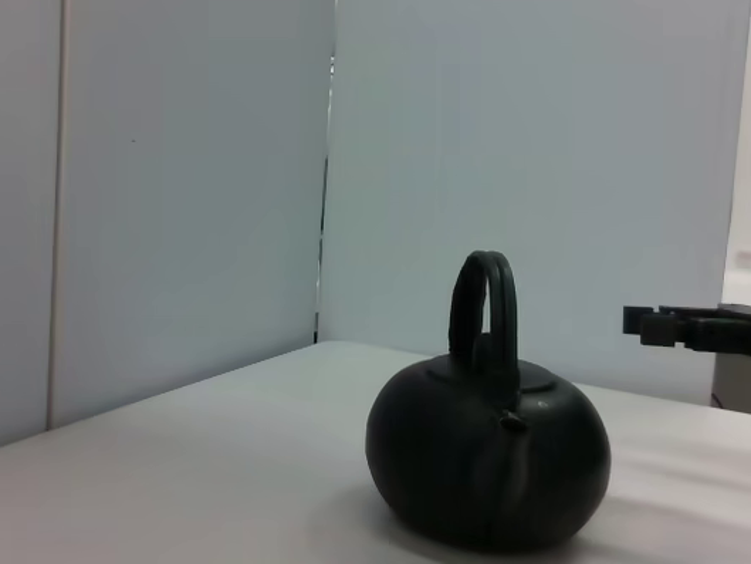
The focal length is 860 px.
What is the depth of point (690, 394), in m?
0.80
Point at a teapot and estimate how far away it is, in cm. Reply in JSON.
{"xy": [487, 458], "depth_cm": 43.0}
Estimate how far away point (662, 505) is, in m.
0.54
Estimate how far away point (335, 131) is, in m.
0.95
